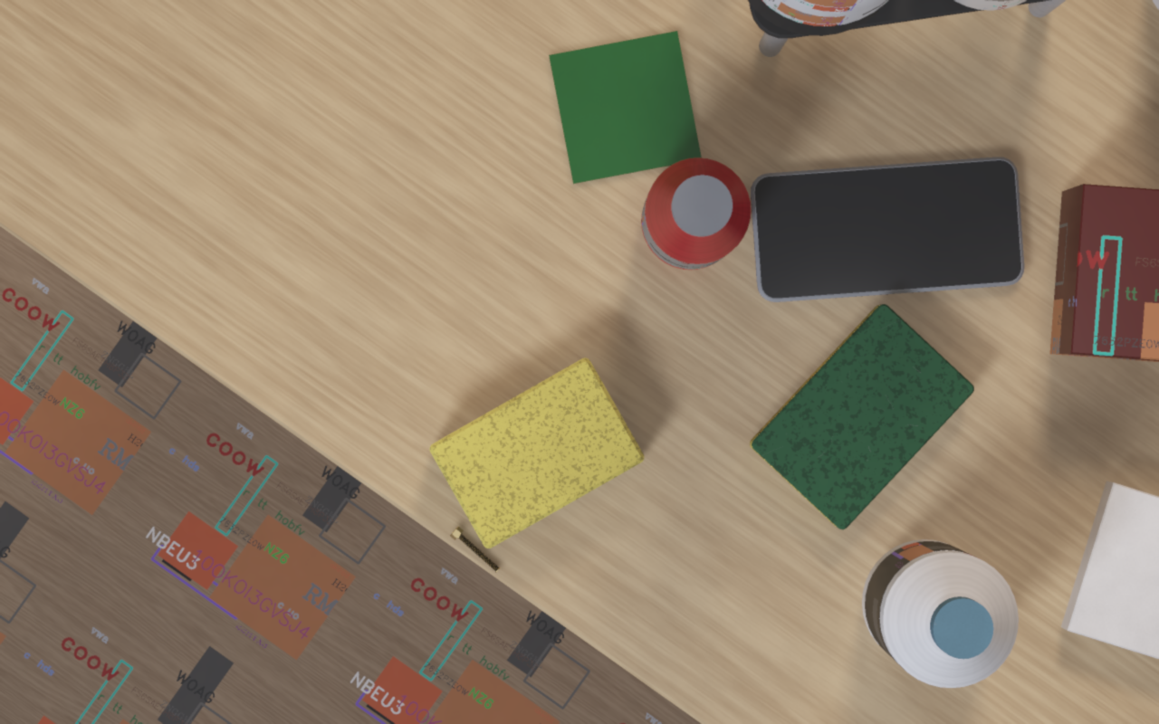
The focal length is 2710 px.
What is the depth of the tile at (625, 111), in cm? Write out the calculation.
Real size ≈ 7.2 cm
Endpoints: (613, 42), (637, 171)
Apparent size = √((637 - 613)² + (171 - 42)²) = 131 px
Depth = focal length · real size / apparent size = 2710 · 7.2 / 131 = 148.9 cm
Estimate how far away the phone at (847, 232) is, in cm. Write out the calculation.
Real size ≈ 14.7 cm
Endpoints: (753, 239), (1021, 220)
Apparent size = √((1021 - 753)² + (239 - 220)²) = 269 px
Depth = focal length · real size / apparent size = 2710 · 14.7 / 269 = 148.1 cm
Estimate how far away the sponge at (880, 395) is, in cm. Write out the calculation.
Real size ≈ 10.7 cm
Endpoints: (794, 488), (929, 344)
Apparent size = √((929 - 794)² + (488 - 344)²) = 197 px
Depth = focal length · real size / apparent size = 2710 · 10.7 / 197 = 147.2 cm
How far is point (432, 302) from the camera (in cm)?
149.3
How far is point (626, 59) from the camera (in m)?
1.490
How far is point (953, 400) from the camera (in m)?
1.468
